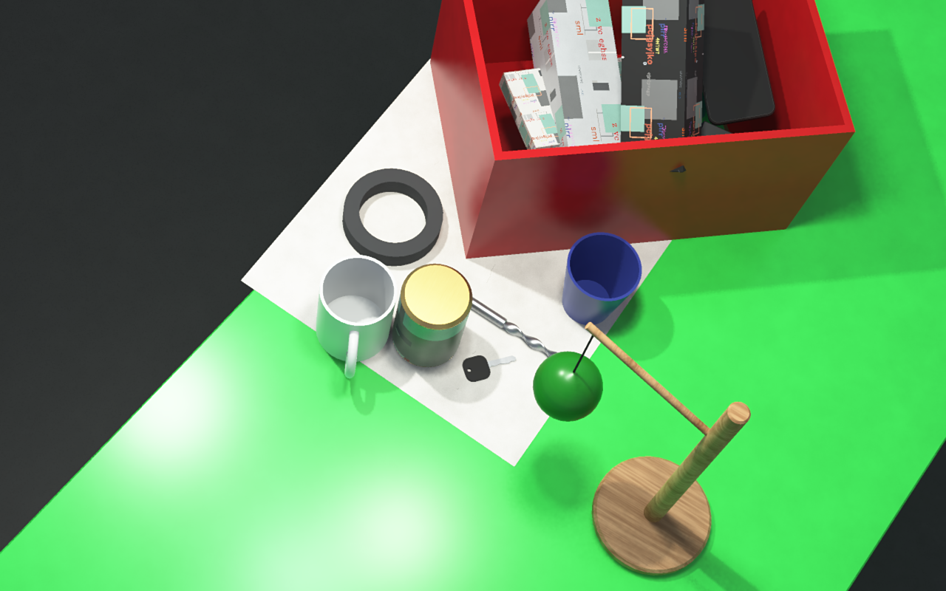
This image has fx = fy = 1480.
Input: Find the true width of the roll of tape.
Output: 0.11 metres
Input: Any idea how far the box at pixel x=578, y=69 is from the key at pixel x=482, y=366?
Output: 0.33 metres
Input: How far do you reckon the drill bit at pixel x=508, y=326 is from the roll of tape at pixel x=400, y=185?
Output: 0.20 metres
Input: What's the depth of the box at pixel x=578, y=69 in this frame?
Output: 1.57 metres
